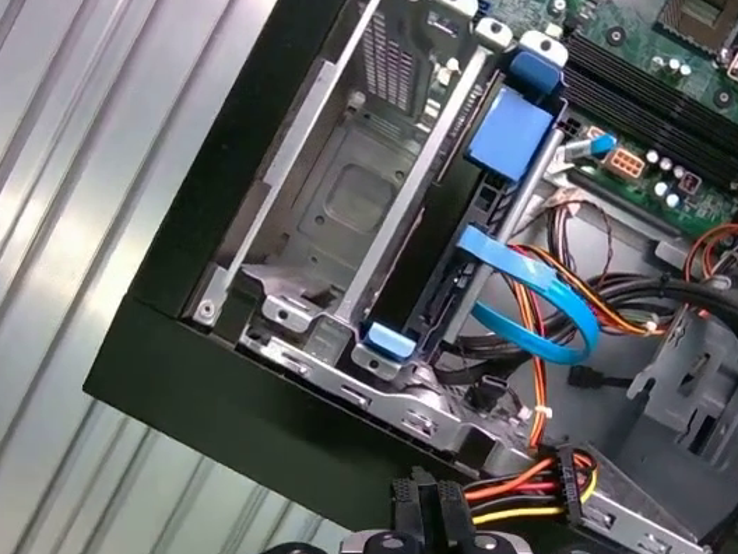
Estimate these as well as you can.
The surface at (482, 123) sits 0.187 m from the camera.
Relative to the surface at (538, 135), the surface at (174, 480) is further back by 0.170 m.
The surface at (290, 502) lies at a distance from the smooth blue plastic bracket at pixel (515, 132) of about 0.277 m.
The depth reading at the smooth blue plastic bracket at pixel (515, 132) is 0.189 m.
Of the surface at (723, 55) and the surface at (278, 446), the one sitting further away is the surface at (723, 55).
